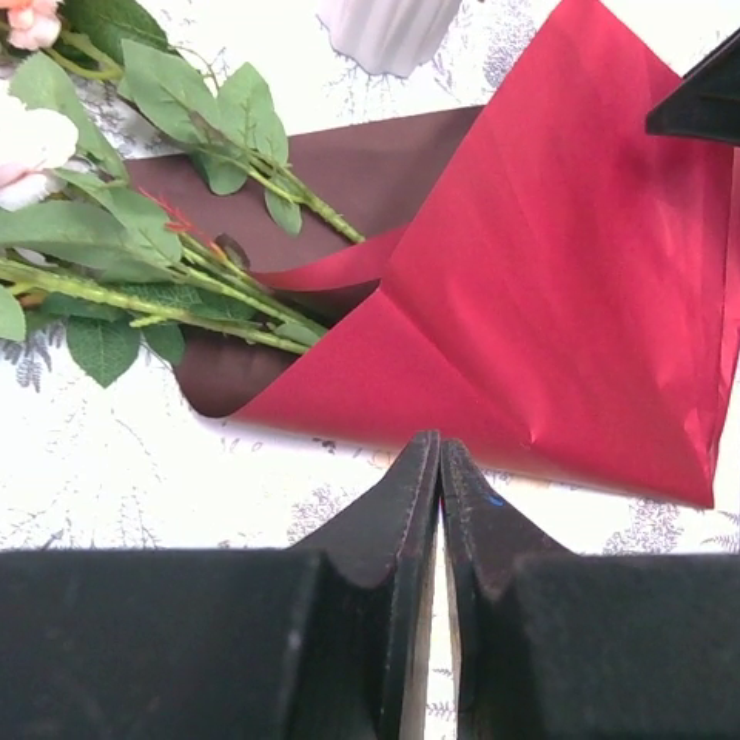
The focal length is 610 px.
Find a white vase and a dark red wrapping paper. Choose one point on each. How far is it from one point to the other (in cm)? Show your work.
White vase: at (389, 37), depth ≈ 35.3 cm
Dark red wrapping paper: at (554, 316), depth ≈ 34.7 cm
Difference in the image plane ≈ 19.1 cm
Depth difference = 35.3 - 34.7 = 0.6 cm
Total distance = √(difference in the image plane² + depth difference²) = √(19.1² + 0.6²) = 19.1 cm
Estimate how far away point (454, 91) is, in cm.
40.7
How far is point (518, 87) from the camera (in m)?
0.352
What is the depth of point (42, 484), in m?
0.271
